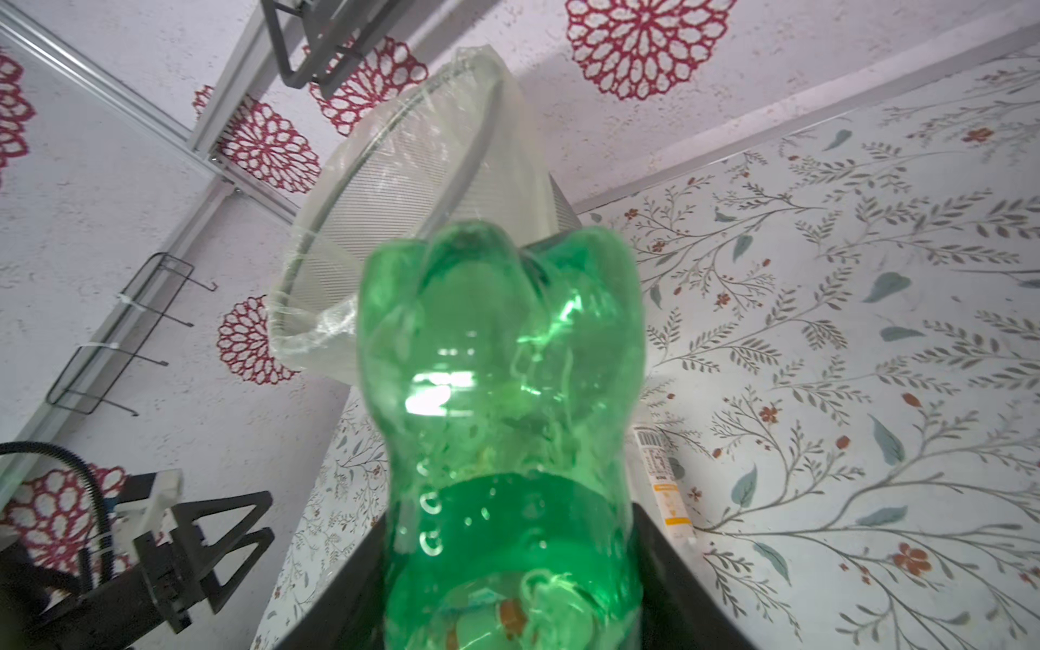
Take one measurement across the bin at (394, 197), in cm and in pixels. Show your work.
Actual span ≈ 25.4 cm
Edges: (267, 319), (532, 123)
Span in the image = sqrt((532 - 267)^2 + (319 - 123)^2) = 330 px
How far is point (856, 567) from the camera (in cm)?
23.6
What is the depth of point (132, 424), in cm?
57.3
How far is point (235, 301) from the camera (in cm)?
70.0
